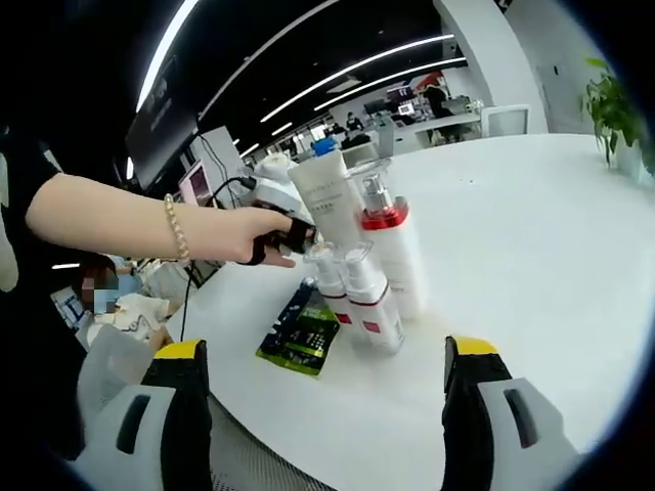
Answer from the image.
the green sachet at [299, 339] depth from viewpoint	26.0 cm
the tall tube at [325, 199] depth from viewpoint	19.6 cm
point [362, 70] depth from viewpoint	409.5 cm
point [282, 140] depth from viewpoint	506.7 cm
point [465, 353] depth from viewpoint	7.4 cm
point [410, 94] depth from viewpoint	380.4 cm
